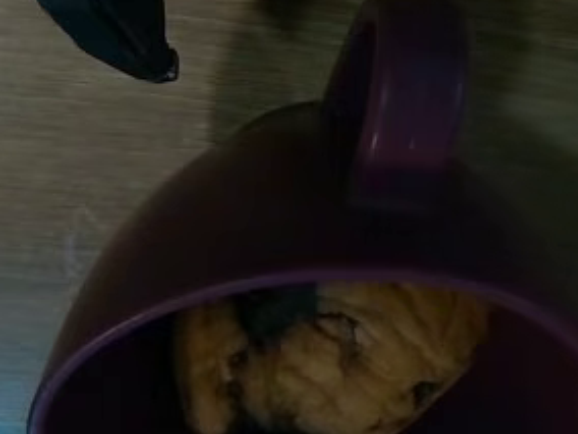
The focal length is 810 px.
For this image, is the maroon mug near [324, 353] less than 100 mm away from the camera? Yes or no? No
How much farther away does the spot at pixel [440, 410] sit than the spot at pixel [418, 306]? Use a full sentence. The depth of the spot at pixel [440, 410] exceeds that of the spot at pixel [418, 306] by 32 mm.
Looking at this photo, is the spot at pixel [281, 31] or the spot at pixel [37, 263] farther from where the picture was taken? Use a full sentence. In terms of distance to the camera, between the spot at pixel [281, 31] and the spot at pixel [37, 263] the larger belongs to the spot at pixel [37, 263].
When you look at this photo, can you tell me which of the two, the spot at pixel [17, 210] or the spot at pixel [308, 255], is positioned farther away from the camera that took it? Use a full sentence. Seen from the camera, of the spot at pixel [17, 210] and the spot at pixel [308, 255] the further one is the spot at pixel [17, 210].
Give me the depth of the spot at pixel [369, 137]. Use a full sentence. Along the camera's viewing axis, the spot at pixel [369, 137] is 104 mm out.
